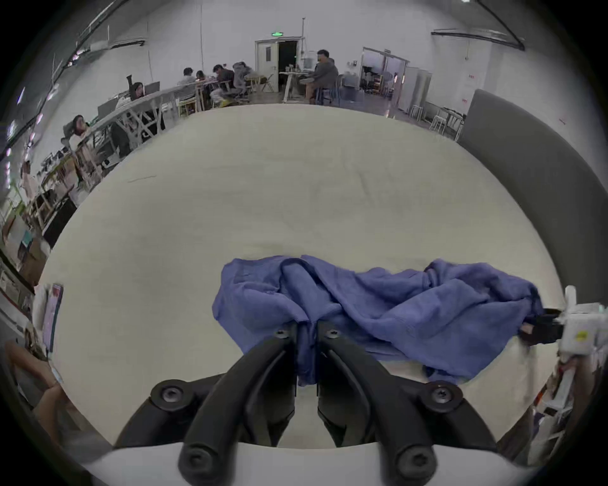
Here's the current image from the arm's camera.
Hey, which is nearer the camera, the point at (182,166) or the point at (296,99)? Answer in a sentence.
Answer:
It looks like the point at (182,166) is nearer.
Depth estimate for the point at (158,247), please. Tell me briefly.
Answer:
Close to 0.23 metres.
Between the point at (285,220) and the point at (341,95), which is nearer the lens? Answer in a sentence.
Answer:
The point at (285,220) is nearer the lens.
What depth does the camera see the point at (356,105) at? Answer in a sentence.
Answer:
It's 3.88 metres away.
